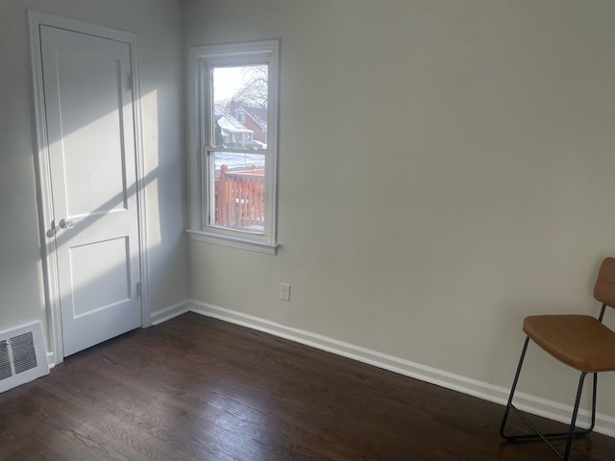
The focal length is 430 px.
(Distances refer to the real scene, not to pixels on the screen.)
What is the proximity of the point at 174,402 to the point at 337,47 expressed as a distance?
2316 millimetres

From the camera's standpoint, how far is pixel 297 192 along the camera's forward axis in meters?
3.02

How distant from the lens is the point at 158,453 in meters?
2.02

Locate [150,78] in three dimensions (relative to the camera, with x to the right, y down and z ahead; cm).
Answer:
(-113, -109, 312)

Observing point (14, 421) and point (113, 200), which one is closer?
point (14, 421)

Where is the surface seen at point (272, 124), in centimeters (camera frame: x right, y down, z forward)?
(-24, -74, 303)

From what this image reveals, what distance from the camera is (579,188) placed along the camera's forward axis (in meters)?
2.18

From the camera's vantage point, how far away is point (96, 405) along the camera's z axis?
2.36m

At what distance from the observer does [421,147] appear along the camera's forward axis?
8.30 feet

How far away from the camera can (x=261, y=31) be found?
2971mm

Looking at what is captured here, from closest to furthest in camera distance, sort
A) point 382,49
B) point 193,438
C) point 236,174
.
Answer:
point 193,438
point 382,49
point 236,174

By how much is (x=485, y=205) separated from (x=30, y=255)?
2.63m

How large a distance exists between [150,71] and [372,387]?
2.63m

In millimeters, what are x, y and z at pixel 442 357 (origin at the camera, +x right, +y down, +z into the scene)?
(823, 776, 2646)

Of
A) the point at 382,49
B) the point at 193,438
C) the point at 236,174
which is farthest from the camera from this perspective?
the point at 236,174

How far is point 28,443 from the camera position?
6.76 feet

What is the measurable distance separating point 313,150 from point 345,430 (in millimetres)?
1709

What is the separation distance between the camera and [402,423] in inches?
90.5

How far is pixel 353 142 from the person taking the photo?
2742 mm

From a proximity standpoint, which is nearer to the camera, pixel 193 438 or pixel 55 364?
pixel 193 438

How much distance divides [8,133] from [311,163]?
1.76 m

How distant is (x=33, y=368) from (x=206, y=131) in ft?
6.53

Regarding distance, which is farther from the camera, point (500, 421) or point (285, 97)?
point (285, 97)
